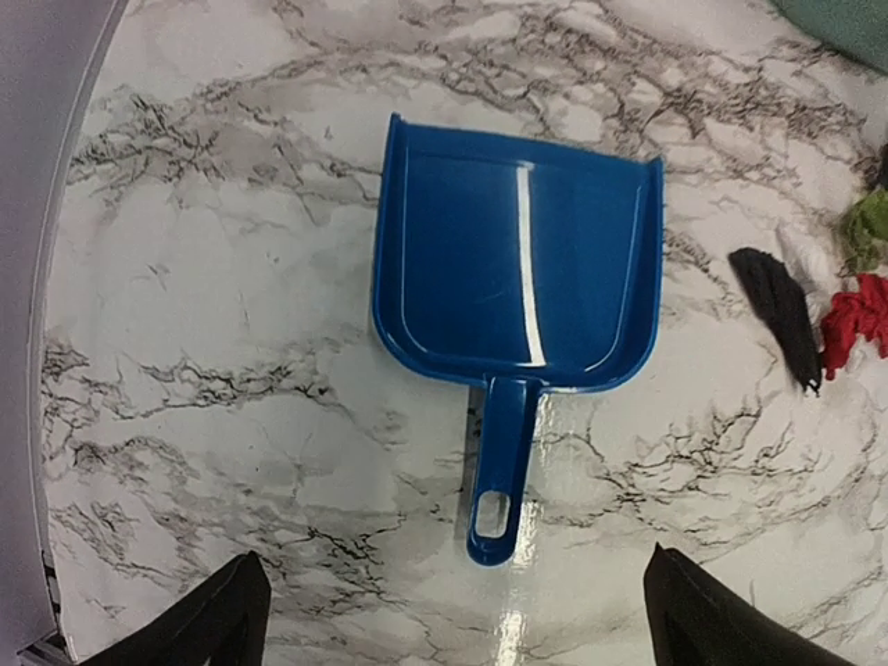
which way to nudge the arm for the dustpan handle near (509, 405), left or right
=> right
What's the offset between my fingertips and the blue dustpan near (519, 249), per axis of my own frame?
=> 2.8 cm to the right, then 4.1 cm up, then 13.5 cm forward
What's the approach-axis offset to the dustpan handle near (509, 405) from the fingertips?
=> 9.2 cm
